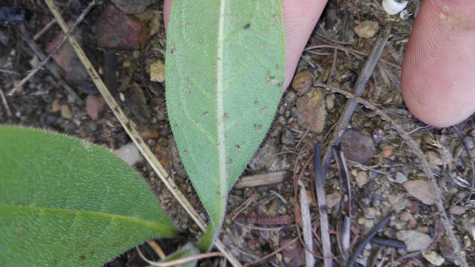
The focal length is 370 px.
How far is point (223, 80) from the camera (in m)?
0.08
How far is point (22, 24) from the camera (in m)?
0.10
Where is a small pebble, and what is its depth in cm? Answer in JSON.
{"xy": [420, 191], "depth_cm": 9.0}
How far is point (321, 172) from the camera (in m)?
0.09
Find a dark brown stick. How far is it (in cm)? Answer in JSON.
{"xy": [357, 91], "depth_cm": 9.2}
